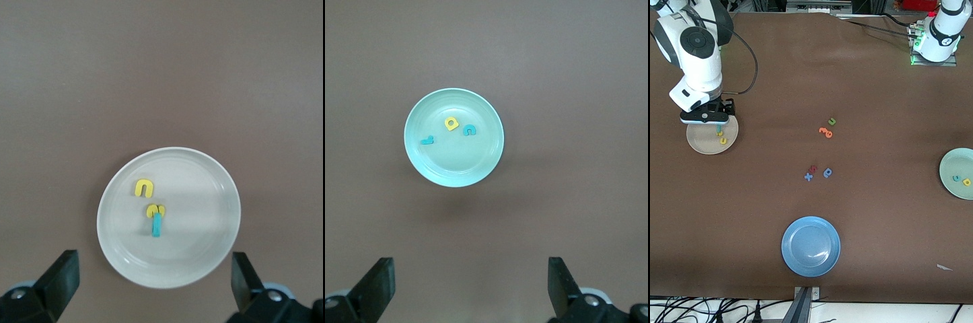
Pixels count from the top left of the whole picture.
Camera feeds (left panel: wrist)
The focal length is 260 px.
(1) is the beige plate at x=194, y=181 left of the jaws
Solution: No.
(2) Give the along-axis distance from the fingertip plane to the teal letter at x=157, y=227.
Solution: ~18.1 cm.
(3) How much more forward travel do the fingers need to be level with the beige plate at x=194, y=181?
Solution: ~20.7 cm.
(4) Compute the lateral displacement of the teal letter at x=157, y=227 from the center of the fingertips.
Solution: Left 1.1 cm.
